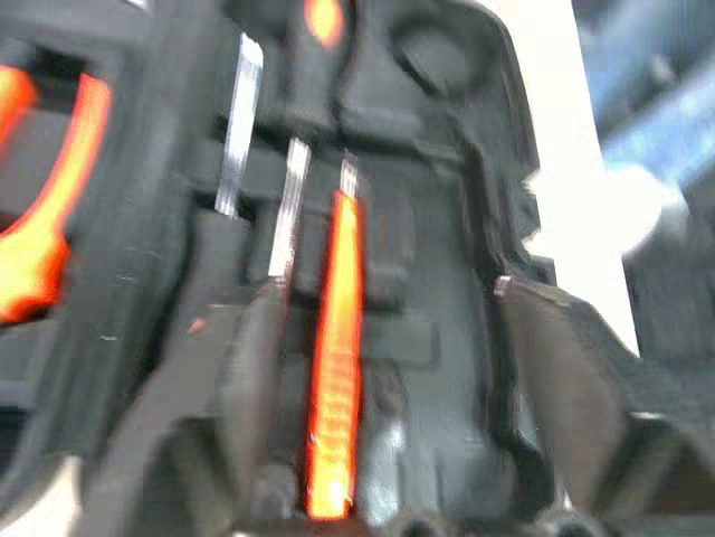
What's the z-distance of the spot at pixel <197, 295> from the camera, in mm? It's 136 mm away.
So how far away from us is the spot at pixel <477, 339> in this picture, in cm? It's roughly 16.7 cm from the lens.
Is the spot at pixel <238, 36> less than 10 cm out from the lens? No
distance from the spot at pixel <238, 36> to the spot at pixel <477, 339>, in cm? About 15.9 cm.
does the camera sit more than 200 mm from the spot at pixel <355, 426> No
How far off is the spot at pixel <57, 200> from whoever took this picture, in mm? The spot at pixel <57, 200> sits about 136 mm away.
